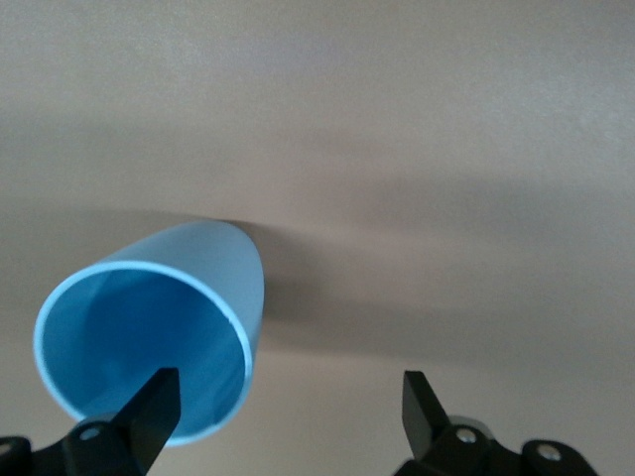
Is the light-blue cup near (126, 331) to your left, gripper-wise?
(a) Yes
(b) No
(a) Yes
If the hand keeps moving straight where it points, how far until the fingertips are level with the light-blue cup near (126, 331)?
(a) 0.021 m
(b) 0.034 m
(a) 0.021 m
